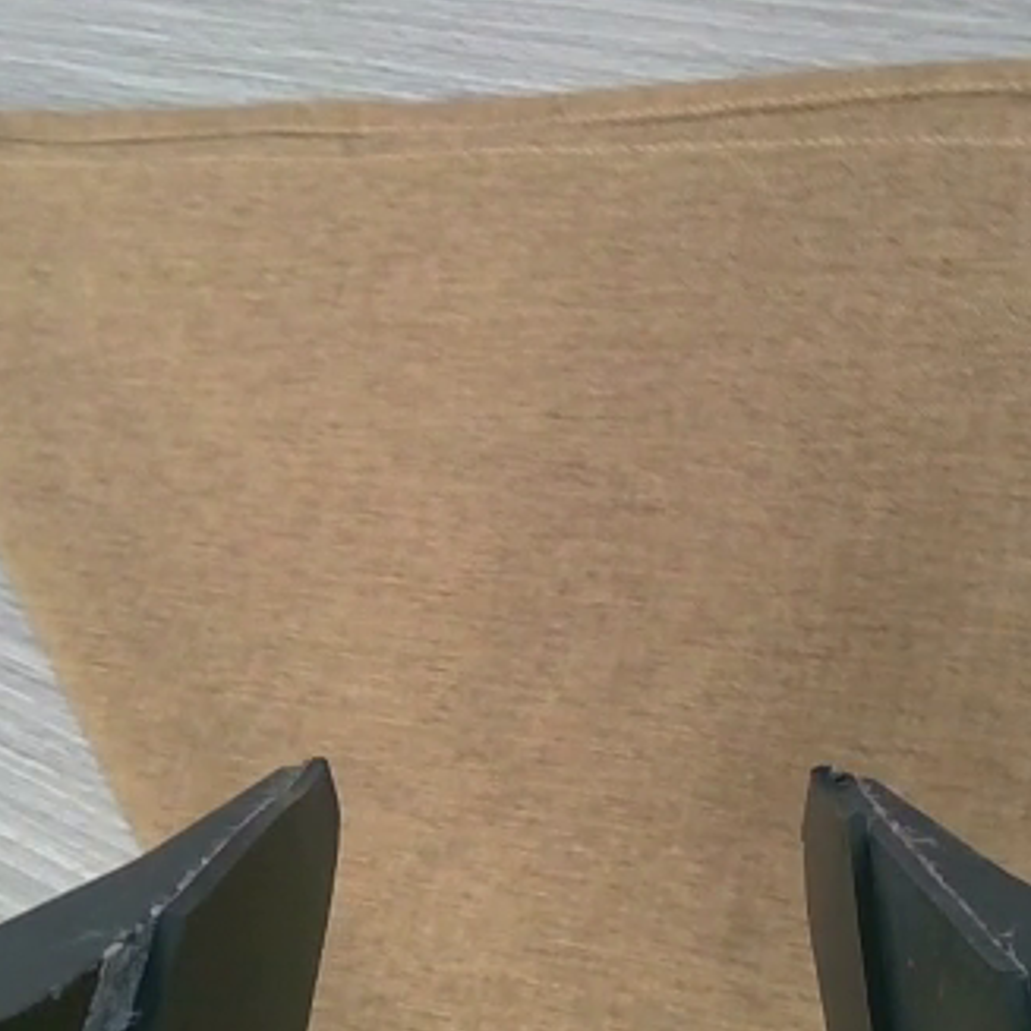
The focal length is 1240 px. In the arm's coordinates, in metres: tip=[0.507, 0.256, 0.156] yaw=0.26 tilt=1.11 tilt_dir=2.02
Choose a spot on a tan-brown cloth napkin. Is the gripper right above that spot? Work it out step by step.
Tan-brown cloth napkin: pixel (600, 461)
Spot straight below the gripper: (794, 855)
Error right in the picture ≈ -0.044 m
Error up in the picture ≈ 0.094 m
Picture right, in the arm's axes = (cos(yaw), sin(yaw)) = (cos(0.26), sin(0.26)) = (0.966, 0.257)
Picture up, in the arm's axes = (-sin(yaw), cos(yaw)) = (-0.257, 0.966)
Move = error right × picture right + error up × picture up = -0.044 × (0.966, 0.257) + 0.094 × (-0.257, 0.966) = (-0.067, 0.079) m
New position = tip + move = (0.507, 0.256) + (-0.067, 0.079) = (0.440, 0.335) m
Distance to move = √((-0.067)² + 0.079²) = 0.104 m
Lined up (within 0.02 m)? 0.104 ≥ 0.02, so no
